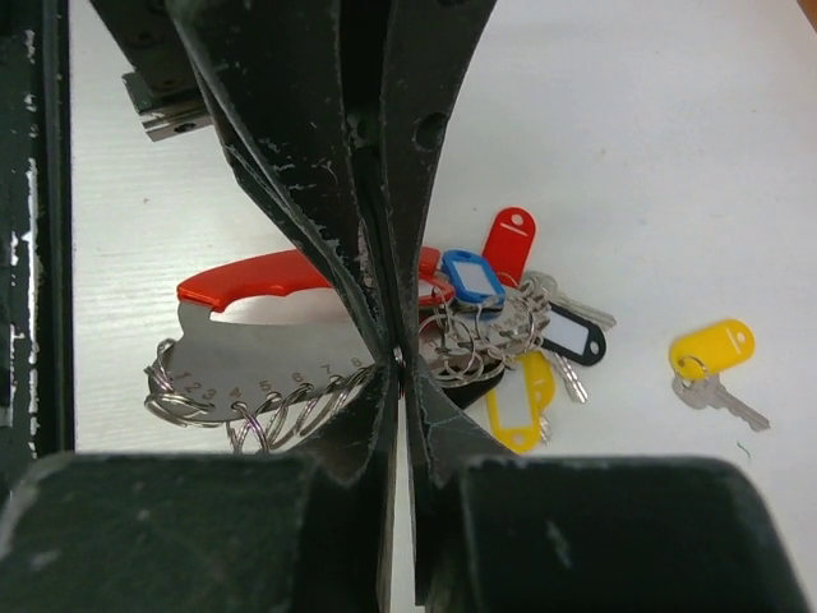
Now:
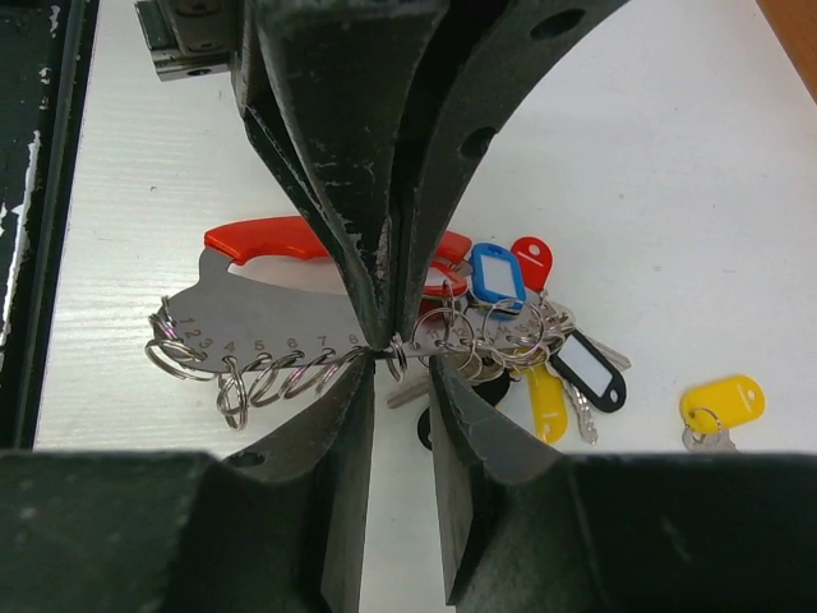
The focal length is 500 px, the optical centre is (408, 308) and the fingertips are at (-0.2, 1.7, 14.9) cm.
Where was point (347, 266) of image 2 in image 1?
[333, 275]
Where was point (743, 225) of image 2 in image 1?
[732, 166]
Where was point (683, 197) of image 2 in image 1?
[668, 144]
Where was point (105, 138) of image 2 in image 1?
[94, 157]
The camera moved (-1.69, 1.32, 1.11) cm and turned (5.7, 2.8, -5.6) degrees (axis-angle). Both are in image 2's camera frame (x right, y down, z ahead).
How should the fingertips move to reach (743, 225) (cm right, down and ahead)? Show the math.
In image 1: (732, 166)
Lens distortion: small
With the camera's turn undone = (732, 166) rotated by (-5.7, -2.8, 5.6) degrees = (702, 251)
Disparity in x = 702 - 743 = -41 px
Pixels from centre = 702 - 408 = 294 px
Depth = (focal length * move right - pixels from centre * move ahead) / disparity = (500 * (-1.69) - 294 * 1.11) / (-41) = (-845 - 326.34) / (-41) = -1171.34 / (-41) = 28.6 cm
Right of the camera ~ 19.5 cm
Down from the camera ~ -4.8 cm
Offset = (right, down, depth) - fingertips = (19.5, -4.8, 28.6) - (-0.2, 1.7, 14.9) = (19.7, -6.5, 13.7) cm
Would closing now pinch that exact spot? no
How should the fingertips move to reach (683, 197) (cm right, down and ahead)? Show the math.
In image 1: (668, 144)
Lens distortion: small
With the camera's turn undone = (668, 144) rotated by (-5.7, -2.8, 5.6) degrees = (643, 224)
Disparity in x = 643 - 683 = -40 px
Pixels from centre = 643 - 408 = 235 px
Depth = (focal length * move right - pixels from centre * move ahead) / disparity = (500 * (-1.69) - 235 * 1.11) / (-40) = (-845 - 260.85) / (-40) = -1105.85 / (-40) = 27.6 cm
Right of the camera ~ 15.4 cm
Down from the camera ~ -6.2 cm
Offset = (right, down, depth) - fingertips = (15.4, -6.2, 27.6) - (-0.2, 1.7, 14.9) = (15.6, -7.9, 12.7) cm
Would closing now pinch that exact spot? no
